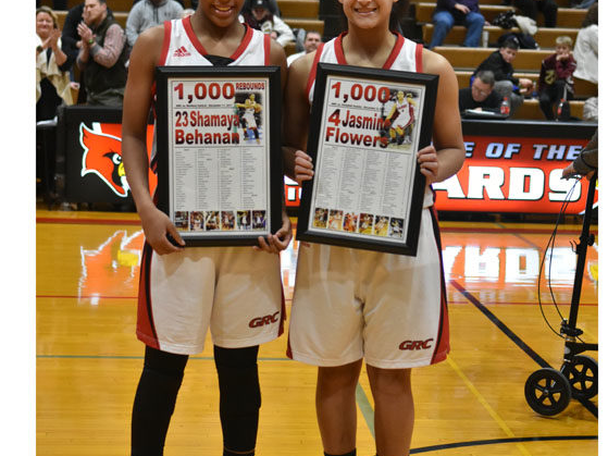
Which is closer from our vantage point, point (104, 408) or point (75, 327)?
point (104, 408)

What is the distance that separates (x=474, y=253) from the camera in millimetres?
8550

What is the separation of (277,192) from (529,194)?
702 centimetres

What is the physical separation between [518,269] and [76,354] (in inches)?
152

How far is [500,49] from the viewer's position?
38.1ft

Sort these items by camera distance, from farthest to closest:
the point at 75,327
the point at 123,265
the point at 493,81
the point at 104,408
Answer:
the point at 493,81 > the point at 123,265 > the point at 75,327 > the point at 104,408

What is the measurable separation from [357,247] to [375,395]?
555 mm

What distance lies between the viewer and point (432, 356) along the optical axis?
327cm

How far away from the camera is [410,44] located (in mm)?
3166

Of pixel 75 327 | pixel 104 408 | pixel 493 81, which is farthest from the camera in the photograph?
pixel 493 81

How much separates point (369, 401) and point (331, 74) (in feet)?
7.61

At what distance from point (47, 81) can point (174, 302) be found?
738 cm

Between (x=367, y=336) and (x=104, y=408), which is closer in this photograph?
(x=367, y=336)

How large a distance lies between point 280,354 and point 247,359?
7.76 ft

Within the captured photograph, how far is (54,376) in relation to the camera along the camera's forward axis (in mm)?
5117

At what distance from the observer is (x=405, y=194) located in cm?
310

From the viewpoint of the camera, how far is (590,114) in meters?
11.3

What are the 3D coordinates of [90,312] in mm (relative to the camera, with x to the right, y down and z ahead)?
(-1329, 529, 6328)

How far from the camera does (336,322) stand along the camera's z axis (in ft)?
10.5

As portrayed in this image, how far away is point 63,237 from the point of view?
28.1ft

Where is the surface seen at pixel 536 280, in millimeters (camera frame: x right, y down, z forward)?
(1775, 398, 7703)

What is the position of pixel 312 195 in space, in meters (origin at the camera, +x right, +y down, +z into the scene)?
(0.03, -0.10, 3.11)

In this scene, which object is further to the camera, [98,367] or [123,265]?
[123,265]
